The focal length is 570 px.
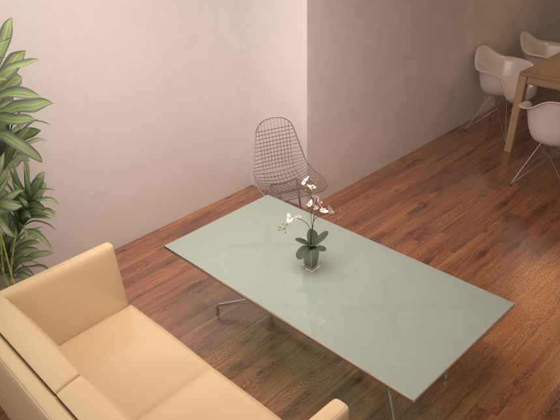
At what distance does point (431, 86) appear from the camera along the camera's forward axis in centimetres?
601

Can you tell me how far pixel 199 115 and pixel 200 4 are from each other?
0.85 meters

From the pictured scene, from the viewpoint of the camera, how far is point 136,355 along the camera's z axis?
2947 mm

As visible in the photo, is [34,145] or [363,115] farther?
[363,115]

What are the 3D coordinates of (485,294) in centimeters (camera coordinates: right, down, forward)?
(111, 46, 313)

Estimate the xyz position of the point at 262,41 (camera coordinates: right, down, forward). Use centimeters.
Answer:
(-15, -137, 480)

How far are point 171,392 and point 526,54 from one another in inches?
229

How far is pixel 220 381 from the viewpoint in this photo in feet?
9.14

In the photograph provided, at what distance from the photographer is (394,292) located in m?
3.16

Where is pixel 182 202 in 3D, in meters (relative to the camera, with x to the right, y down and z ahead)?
(-0.85, -0.06, 5.03)

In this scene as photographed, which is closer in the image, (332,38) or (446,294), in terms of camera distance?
(446,294)

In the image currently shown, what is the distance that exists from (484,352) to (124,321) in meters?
2.18

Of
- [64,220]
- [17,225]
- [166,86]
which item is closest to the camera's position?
[17,225]

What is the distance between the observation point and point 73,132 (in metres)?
4.07

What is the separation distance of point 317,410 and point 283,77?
274 centimetres

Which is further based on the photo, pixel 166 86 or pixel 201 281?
pixel 166 86

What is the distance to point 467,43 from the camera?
6238 mm

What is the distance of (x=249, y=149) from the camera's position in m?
5.42

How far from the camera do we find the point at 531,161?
5.88 metres

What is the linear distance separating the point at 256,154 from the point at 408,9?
184 centimetres

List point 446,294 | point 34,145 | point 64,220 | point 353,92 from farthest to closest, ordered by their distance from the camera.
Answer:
point 353,92 → point 64,220 → point 34,145 → point 446,294

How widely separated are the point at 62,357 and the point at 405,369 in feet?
5.07

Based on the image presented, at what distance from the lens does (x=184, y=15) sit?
445 cm
